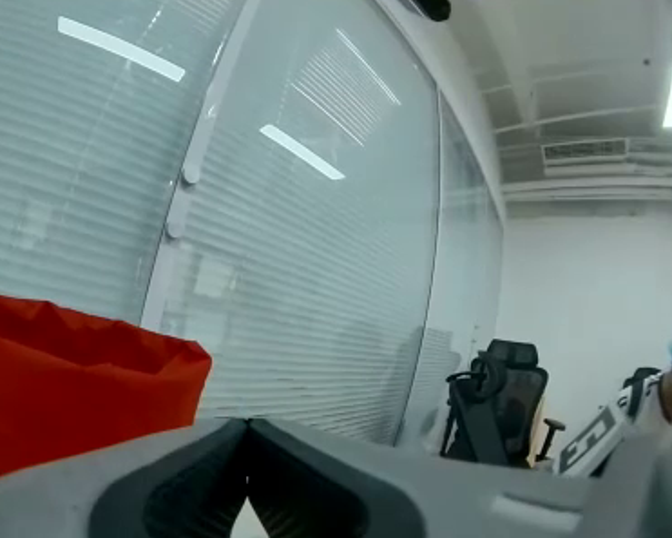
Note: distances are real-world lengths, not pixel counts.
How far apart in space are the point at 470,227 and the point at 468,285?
1.170 ft

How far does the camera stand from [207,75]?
434mm

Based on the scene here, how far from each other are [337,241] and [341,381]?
1.309ft

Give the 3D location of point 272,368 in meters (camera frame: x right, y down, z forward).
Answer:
(-0.133, 0.221, 0.568)

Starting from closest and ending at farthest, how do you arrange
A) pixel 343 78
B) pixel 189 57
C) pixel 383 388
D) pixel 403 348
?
pixel 189 57 < pixel 343 78 < pixel 383 388 < pixel 403 348

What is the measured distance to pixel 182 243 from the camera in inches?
15.94

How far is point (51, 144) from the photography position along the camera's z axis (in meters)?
0.236

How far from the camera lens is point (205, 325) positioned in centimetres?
44.0

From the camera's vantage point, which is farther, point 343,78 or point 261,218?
point 343,78

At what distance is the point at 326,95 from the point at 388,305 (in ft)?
2.212

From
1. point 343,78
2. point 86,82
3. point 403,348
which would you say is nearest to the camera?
point 86,82

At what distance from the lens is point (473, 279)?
1841mm

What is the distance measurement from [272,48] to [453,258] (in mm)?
1279

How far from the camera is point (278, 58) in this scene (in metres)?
0.570

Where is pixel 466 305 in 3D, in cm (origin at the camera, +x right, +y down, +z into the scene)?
(82.2, 21.3, 172.9)

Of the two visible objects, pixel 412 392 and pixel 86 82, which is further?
pixel 412 392

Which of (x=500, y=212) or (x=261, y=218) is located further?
(x=500, y=212)

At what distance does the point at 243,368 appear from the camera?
506mm

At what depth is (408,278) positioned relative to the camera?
3.501ft

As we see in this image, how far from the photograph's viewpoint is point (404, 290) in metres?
1.048

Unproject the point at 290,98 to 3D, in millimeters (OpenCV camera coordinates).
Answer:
(-87, -408, 600)

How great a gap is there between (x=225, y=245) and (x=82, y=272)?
25.2cm

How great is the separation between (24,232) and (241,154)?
0.402m
